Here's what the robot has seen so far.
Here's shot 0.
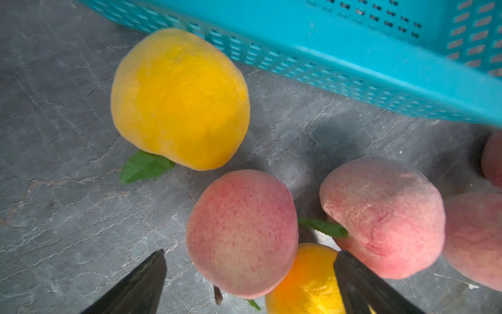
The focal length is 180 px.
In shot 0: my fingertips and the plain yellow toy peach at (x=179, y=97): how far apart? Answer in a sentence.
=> It measures 0.084 metres.
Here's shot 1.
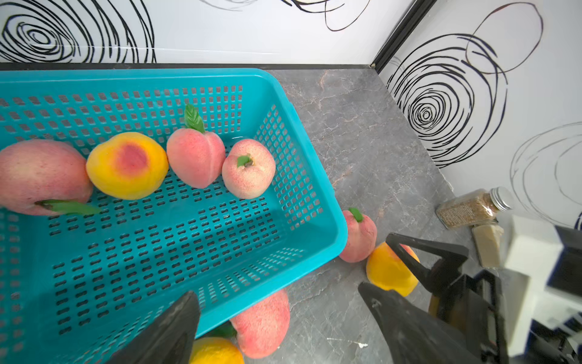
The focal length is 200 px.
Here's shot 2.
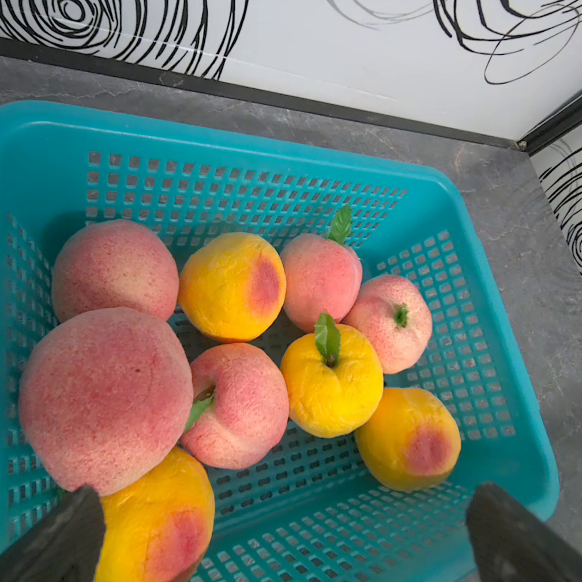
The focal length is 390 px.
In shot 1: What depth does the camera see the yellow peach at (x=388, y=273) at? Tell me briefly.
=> Maybe 0.300 metres.
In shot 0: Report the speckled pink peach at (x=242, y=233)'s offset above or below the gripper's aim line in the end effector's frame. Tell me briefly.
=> Target offset 0.017 metres up.
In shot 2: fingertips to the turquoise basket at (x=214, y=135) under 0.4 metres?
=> yes
